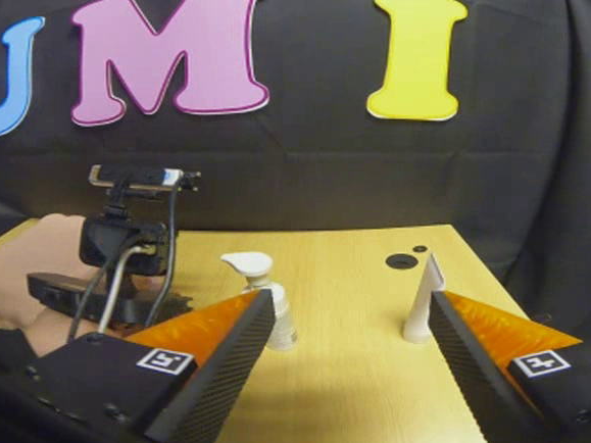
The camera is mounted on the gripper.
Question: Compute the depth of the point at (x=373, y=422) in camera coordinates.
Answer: 28.5 cm

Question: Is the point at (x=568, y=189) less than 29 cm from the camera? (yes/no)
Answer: no

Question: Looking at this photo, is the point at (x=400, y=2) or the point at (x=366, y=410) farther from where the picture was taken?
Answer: the point at (x=400, y=2)

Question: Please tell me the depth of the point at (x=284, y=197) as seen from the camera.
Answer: 60.9 cm

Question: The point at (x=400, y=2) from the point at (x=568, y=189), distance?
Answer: 59.7 cm

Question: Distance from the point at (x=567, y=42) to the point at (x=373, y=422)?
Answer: 87.1 cm

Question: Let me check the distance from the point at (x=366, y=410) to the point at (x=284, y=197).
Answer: 43.7 cm

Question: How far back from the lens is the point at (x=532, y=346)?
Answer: 8.0 cm

